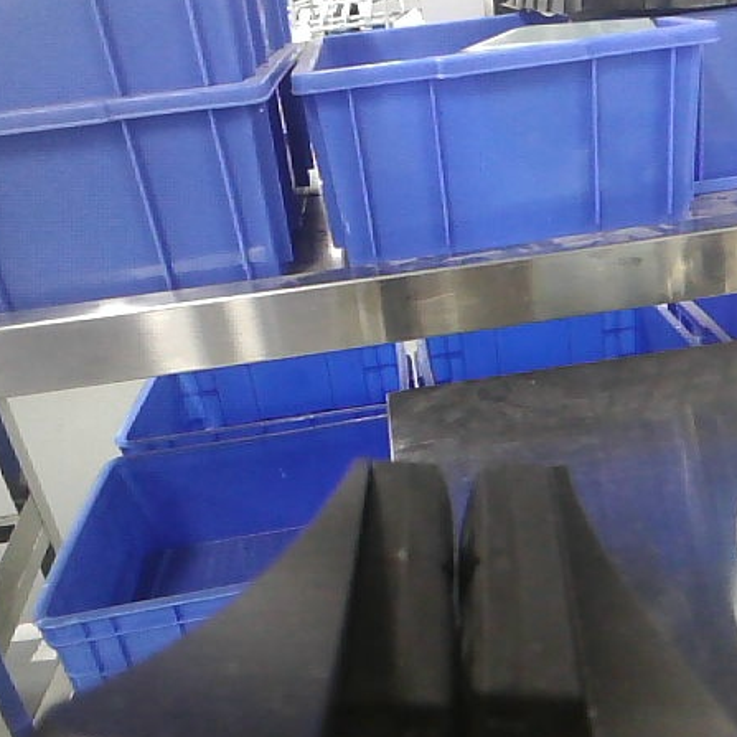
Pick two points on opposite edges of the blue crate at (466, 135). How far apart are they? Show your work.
Actual size ≈ 31.7 cm
Edges: (317, 153), (697, 109)
Apparent size = √((697 - 317)² + (153 - 109)²) = 383 px
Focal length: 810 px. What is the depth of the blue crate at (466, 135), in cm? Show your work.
Depth = focal length × actual size / apparent size = 810 × 31.7 / 383 = 67.0 cm
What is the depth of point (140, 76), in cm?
62.4
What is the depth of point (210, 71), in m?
0.629
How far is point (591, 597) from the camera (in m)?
0.085
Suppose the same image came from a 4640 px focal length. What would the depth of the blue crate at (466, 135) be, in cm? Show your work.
Depth = focal length × actual size / apparent size = 4640 × 31.7 / 383 = 384.0 cm
